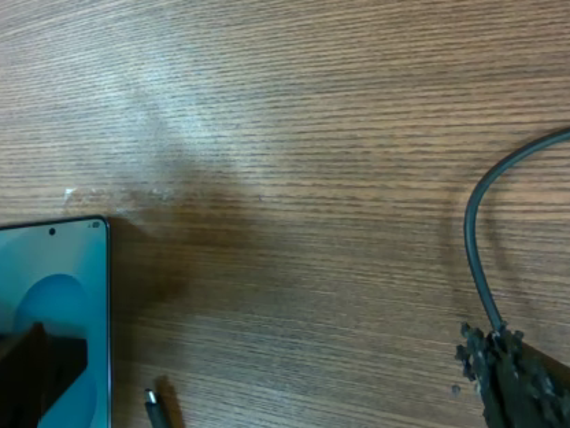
How far does the hand need to go straight ahead to be even with the phone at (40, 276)? Tell me briefly. -> 8.6 cm or so.
How far left or right of the fingertips is the phone? Tell me briefly. -> Just about 9.8 cm left.
